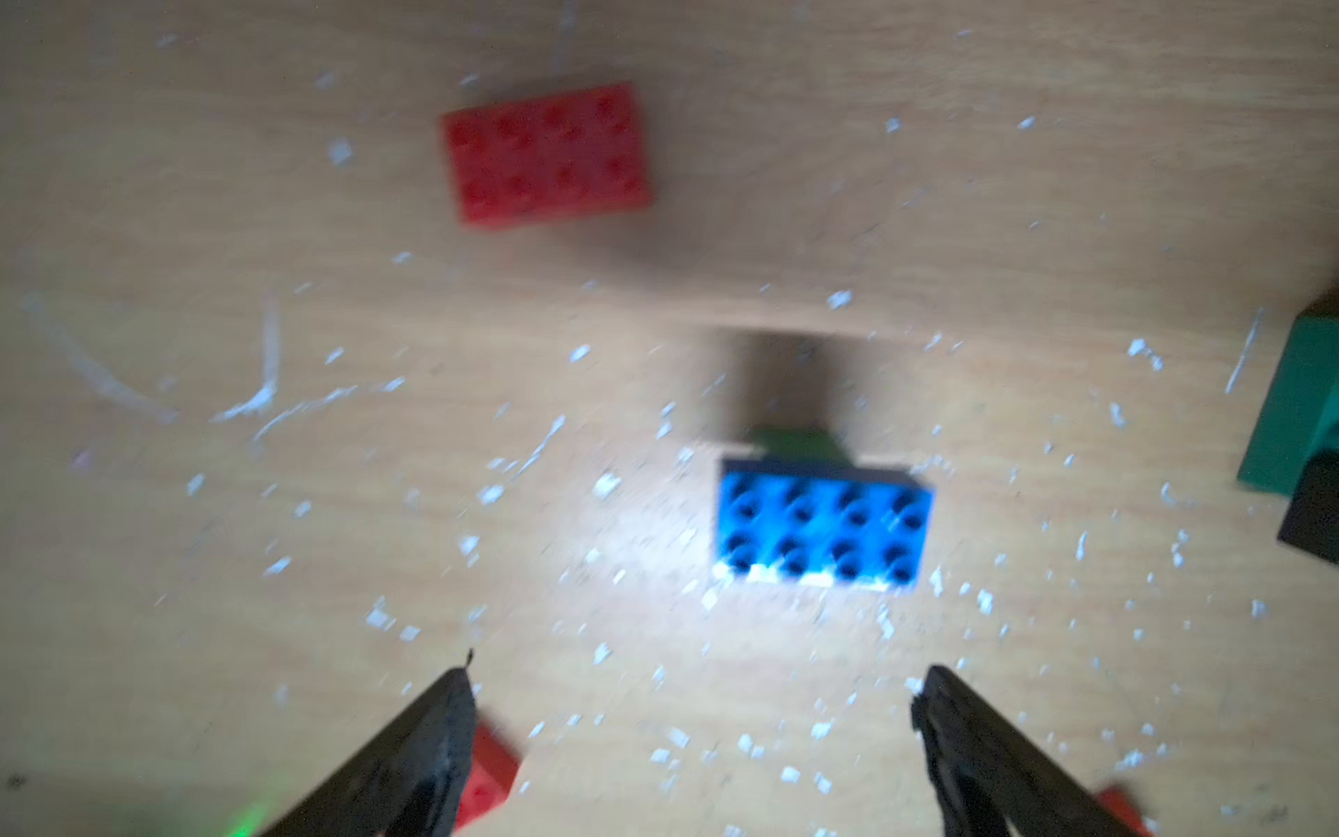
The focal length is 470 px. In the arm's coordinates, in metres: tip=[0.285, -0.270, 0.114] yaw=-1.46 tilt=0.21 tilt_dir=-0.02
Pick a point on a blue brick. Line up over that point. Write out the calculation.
Blue brick: at (820, 524)
Going straight down, the gripper lands at: (678, 486)
Error right in the picture ≈ 0.040 m
Error up in the picture ≈ 0.013 m (measured in the arm's xy plane; from this camera angle, the point appears below the landing spot)
Picture right, in the arm's axes = (cos(yaw), sin(yaw)) = (cos(-1.46), sin(-1.46)) = (0.111, -0.994)
Picture up, in the arm's axes = (-sin(yaw), cos(yaw)) = (0.994, 0.111)
Move = error right × picture right + error up × picture up = 0.040 × (0.111, -0.994) + 0.013 × (0.994, 0.111) = (0.017, -0.038) m
Target = tip + move = (0.285, -0.270) + (0.017, -0.038) = (0.302, -0.308) m
Distance to move = √(0.017² + (-0.038)²) = 0.042 m
Lined up before the move (within 0.02 m)? 0.042 ≥ 0.02, so no
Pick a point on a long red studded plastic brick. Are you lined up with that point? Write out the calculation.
Long red studded plastic brick: at (546, 158)
Going straight down, the gripper lands at: (678, 486)
Error right in the picture ≈ -0.041 m
Error up in the picture ≈ 0.112 m
Picture right, in the arm's axes = (cos(yaw), sin(yaw)) = (cos(-1.46), sin(-1.46)) = (0.111, -0.994)
Picture up, in the arm's axes = (-sin(yaw), cos(yaw)) = (0.994, 0.111)
Move = error right × picture right + error up × picture up = -0.041 × (0.111, -0.994) + 0.112 × (0.994, 0.111) = (0.107, 0.053) m
Target = tip + move = (0.285, -0.270) + (0.107, 0.053) = (0.392, -0.217) m
Distance to move = √(0.107² + 0.053²) = 0.119 m
Lined up (within 0.02 m)? 0.119 ≥ 0.02, so no
